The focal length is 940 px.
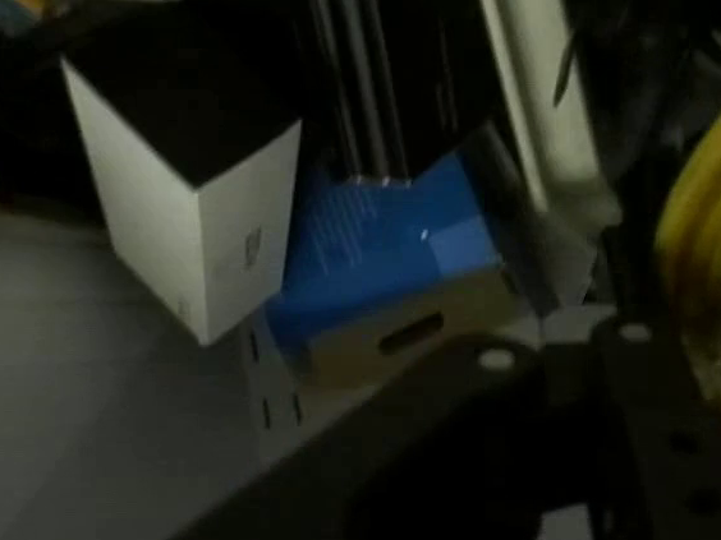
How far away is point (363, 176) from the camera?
35.7 centimetres

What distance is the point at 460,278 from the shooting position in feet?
1.350

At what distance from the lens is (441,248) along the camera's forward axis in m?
0.413

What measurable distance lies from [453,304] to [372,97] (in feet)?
0.369

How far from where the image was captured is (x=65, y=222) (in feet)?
1.432

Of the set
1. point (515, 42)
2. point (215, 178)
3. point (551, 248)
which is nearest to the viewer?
point (515, 42)

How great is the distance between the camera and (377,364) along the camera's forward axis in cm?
42.7

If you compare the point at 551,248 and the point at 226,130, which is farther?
the point at 551,248

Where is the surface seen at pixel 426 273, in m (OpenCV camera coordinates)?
(0.030, 0.002, 0.417)

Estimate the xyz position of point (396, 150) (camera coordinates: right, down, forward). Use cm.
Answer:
(1.4, -4.4, 34.7)

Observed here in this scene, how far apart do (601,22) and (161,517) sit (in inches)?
11.91

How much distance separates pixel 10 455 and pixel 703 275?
319 millimetres

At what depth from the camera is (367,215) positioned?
1.395 feet

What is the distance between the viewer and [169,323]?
482 millimetres

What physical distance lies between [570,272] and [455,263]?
0.172 ft

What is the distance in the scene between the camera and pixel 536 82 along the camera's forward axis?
232 mm

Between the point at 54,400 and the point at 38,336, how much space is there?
0.089 ft

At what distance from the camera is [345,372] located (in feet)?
1.418

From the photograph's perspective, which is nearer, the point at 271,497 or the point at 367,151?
the point at 271,497

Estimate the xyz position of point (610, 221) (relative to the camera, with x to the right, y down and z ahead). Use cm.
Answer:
(6.8, -1.3, 25.0)

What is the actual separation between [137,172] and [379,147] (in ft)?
0.272

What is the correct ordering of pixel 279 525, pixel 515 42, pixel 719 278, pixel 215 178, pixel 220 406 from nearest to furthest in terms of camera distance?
pixel 279 525
pixel 719 278
pixel 515 42
pixel 215 178
pixel 220 406

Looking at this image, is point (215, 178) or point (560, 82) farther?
point (215, 178)
